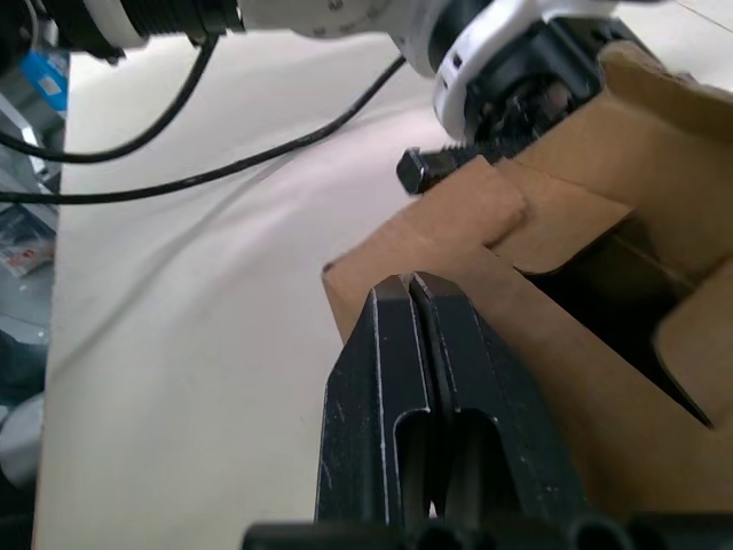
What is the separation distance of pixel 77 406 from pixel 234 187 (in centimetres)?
11.5

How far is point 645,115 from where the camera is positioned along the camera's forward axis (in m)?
0.10

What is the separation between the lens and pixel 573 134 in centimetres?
11.1

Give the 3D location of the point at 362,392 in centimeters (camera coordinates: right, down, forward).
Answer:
(-0.1, 1.7, 6.3)

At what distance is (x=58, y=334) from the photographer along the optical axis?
0.617 feet

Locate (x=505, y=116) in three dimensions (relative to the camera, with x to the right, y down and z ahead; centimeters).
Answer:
(4.4, -5.0, 14.3)

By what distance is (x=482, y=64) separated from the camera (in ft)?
0.47

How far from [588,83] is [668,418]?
0.309ft

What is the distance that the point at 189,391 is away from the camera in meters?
0.16

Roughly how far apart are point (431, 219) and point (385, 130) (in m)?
0.11

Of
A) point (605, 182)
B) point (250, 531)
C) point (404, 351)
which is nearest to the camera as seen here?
point (250, 531)

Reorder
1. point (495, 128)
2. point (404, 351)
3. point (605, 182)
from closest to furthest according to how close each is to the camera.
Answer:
point (404, 351), point (605, 182), point (495, 128)

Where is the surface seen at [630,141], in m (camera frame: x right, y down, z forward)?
(0.060, -0.030, 0.102)

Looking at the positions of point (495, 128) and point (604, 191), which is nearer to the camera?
point (604, 191)

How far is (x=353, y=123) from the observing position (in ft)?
0.74

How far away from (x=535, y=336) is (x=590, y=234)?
0.03 m

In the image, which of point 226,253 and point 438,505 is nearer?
point 438,505

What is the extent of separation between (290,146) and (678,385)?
0.637 feet

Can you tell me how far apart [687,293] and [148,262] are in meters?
0.20

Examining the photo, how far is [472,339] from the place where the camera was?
0.231 feet

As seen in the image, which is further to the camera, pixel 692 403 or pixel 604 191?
pixel 604 191

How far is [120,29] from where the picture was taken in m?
0.16

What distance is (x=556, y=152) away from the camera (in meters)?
0.12
